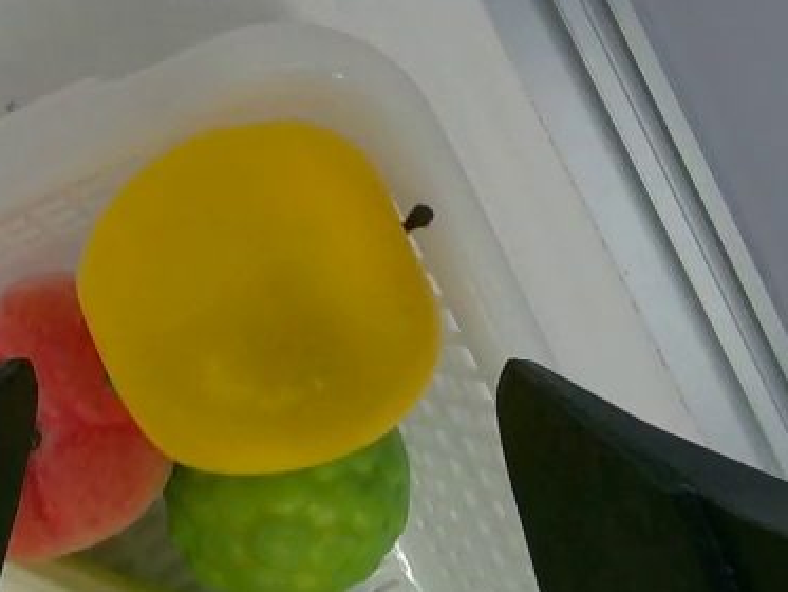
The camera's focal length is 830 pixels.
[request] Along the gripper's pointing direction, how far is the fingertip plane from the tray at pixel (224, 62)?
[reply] Roughly 6.2 cm.
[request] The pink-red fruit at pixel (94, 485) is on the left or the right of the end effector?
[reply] The answer is left.
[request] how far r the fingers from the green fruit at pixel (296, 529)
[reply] Distance is 8.2 cm.
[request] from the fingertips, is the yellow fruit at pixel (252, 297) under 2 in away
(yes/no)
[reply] yes
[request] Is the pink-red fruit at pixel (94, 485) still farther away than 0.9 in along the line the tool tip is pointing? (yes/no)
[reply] no
